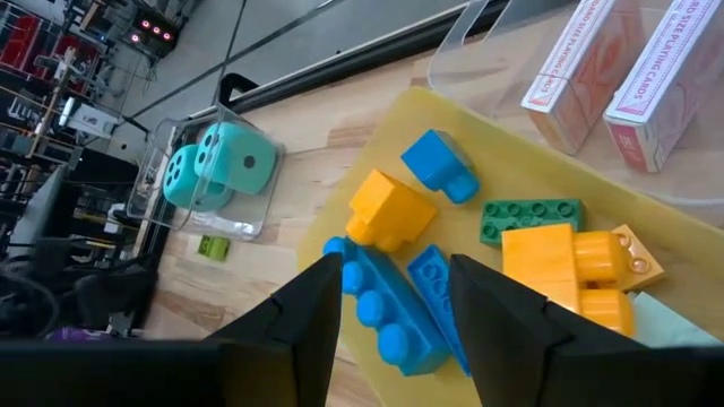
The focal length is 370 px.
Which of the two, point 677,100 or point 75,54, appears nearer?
point 677,100

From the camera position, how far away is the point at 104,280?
0.44 m

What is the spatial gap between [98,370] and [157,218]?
81.0 centimetres

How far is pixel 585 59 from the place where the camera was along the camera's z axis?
0.685ft

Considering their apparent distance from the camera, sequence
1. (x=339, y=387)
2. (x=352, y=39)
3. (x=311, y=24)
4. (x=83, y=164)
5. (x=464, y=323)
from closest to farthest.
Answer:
(x=464, y=323)
(x=339, y=387)
(x=352, y=39)
(x=311, y=24)
(x=83, y=164)

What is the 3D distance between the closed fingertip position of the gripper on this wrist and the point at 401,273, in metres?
0.22

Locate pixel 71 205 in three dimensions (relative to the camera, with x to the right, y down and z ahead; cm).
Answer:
(-80.1, -0.2, 100.0)

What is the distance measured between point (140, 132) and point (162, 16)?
1511 mm

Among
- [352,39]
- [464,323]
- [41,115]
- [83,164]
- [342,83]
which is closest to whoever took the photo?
[464,323]

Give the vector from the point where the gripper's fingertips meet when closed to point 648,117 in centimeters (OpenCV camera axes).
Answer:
(12.8, -6.2, 6.7)

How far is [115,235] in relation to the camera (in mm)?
3268

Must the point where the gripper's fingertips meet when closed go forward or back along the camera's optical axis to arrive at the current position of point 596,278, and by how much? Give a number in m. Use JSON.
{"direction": "forward", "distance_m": 0.081}

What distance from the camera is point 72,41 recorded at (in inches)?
171.33

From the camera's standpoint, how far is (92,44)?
14.667 ft

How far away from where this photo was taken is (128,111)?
4.97 m

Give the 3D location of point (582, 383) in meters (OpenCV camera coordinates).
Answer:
(0.031, 0.025, 0.051)

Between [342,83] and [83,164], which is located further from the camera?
[83,164]

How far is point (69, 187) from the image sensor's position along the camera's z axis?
99.9 cm

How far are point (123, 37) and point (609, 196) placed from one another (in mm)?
5639

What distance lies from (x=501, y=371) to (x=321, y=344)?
3.7 centimetres

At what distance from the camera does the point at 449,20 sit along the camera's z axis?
0.36 meters

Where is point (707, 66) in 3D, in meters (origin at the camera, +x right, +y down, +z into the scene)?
(0.184, -0.075, 0.194)

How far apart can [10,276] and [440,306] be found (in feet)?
1.53

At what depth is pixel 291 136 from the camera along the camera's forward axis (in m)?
0.52

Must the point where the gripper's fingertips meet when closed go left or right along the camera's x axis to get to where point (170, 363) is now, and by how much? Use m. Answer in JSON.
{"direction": "left", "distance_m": 0.028}

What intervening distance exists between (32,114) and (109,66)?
111.9 cm

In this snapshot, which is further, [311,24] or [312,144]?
[311,24]
